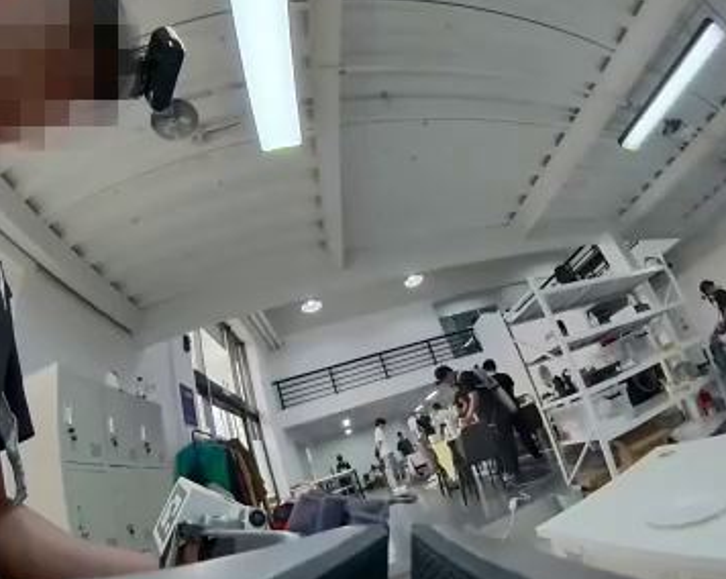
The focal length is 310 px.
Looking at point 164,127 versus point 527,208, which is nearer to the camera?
point 164,127

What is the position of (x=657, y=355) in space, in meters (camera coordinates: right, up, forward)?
(2.693, -0.434, 2.066)

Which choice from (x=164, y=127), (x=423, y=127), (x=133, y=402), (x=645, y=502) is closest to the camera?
(x=645, y=502)

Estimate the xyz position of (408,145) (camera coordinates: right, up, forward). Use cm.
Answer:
(31.0, 104.3, 220.7)

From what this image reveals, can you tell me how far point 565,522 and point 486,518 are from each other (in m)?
2.110

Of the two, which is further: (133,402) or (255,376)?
(255,376)

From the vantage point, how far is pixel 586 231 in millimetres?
3412

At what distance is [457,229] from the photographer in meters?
3.193

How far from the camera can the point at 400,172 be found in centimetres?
239.8

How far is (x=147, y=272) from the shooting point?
235.0cm

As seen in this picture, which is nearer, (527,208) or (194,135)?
(194,135)

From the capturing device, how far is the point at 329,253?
2.742 m

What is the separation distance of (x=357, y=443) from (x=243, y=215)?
492.6 cm

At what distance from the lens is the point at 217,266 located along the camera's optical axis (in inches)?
102.60

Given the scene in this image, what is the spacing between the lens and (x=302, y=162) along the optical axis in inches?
81.97

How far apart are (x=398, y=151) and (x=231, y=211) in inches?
49.23

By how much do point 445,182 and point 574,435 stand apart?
2423 millimetres

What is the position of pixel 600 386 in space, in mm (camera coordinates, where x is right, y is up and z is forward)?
(1791, -637, 1840)

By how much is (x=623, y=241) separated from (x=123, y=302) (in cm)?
559.2

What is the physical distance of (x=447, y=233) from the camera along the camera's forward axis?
3.186 m

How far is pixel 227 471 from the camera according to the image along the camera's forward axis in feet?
7.798

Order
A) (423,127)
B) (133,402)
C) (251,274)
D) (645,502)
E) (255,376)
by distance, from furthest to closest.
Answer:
(255,376)
(251,274)
(423,127)
(133,402)
(645,502)

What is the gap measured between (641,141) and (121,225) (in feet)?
12.931
